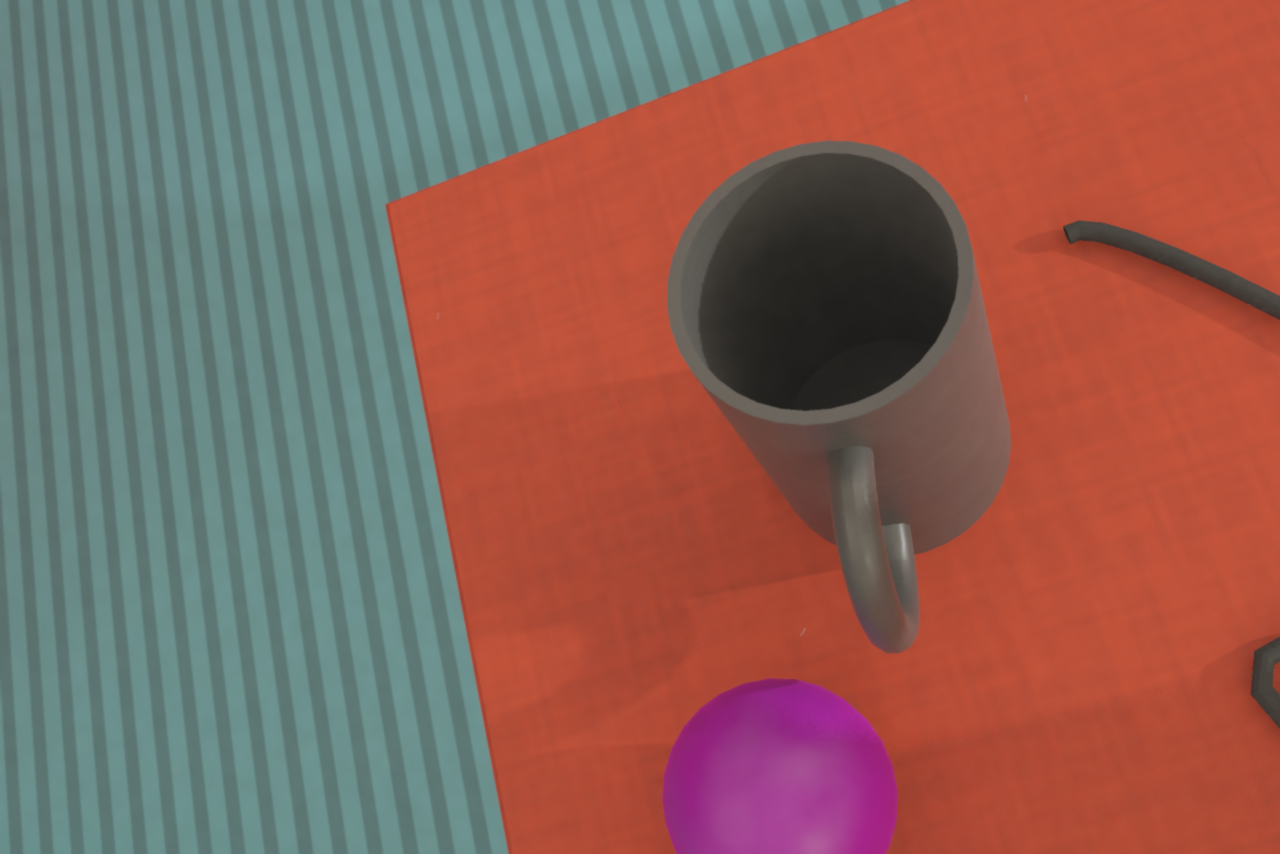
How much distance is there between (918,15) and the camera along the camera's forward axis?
1.479ft

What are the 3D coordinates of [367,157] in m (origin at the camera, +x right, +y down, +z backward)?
(-0.239, -0.237, -1.295)

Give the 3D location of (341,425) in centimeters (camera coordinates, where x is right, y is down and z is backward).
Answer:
(-24.6, -0.1, -121.3)

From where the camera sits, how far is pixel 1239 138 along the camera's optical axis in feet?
1.338

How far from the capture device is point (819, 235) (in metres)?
0.354

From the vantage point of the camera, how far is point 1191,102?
41.5 cm

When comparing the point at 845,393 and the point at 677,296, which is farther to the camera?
the point at 845,393

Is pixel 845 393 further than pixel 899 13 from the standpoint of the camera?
No

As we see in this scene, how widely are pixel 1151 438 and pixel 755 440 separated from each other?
0.412 ft

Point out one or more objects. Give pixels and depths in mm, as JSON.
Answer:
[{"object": "ball", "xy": [779, 775], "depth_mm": 333}]

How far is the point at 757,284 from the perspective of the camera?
359 millimetres

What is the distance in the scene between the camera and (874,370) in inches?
16.27

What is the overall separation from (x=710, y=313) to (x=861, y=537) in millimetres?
67

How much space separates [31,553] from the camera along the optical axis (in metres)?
1.264

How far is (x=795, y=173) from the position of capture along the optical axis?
0.326 meters

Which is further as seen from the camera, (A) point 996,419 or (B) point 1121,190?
(B) point 1121,190

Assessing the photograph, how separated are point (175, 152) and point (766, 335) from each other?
1112 mm

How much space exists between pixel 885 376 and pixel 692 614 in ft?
0.280
